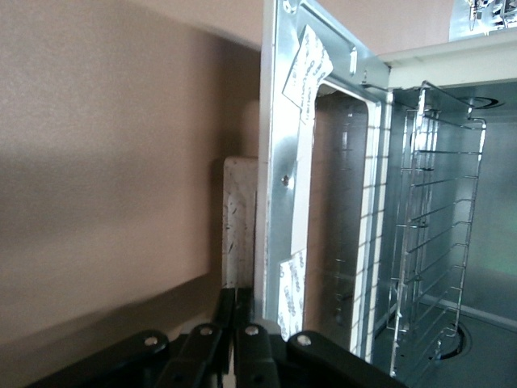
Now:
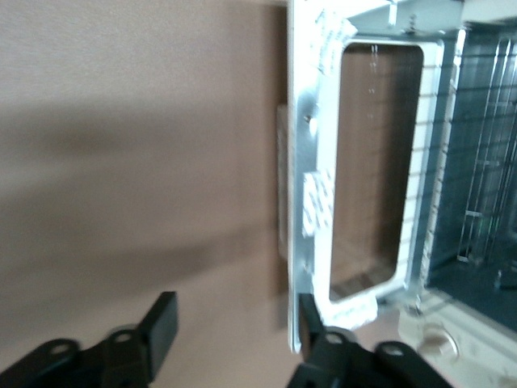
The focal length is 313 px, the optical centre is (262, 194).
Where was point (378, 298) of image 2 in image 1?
out of view
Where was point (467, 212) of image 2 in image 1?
[393, 278]
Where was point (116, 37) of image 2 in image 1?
out of view
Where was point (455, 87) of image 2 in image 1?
[387, 151]
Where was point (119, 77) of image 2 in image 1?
out of view
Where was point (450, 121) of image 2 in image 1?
[385, 185]
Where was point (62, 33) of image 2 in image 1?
out of view
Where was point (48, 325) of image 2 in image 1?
out of view
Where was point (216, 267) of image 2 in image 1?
out of view
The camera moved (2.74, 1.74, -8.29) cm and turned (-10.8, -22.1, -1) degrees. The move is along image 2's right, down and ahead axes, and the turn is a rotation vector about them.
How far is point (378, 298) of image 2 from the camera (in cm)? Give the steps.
In image 1: out of view, so can't triangulate
Depth by eye ≈ 31.5 cm
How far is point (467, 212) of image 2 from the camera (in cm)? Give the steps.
In image 1: (393, 278)
Lens distortion: small
Corrected for the turn = (393, 278) rotated by (10.8, 22.1, 1) degrees = (561, 235)
Parallax in x = 561 - 467 = 94 px
Pixels from centre = 561 - 262 = 299 px
Depth = (focal length · move right - pixels from centre · move ahead) / parallax = (313 · 2.74 - 299 · (-8.29)) / 94 = (857.62 - (-2478.71)) / 94 = 3336.33 / 94 = 35.5 cm
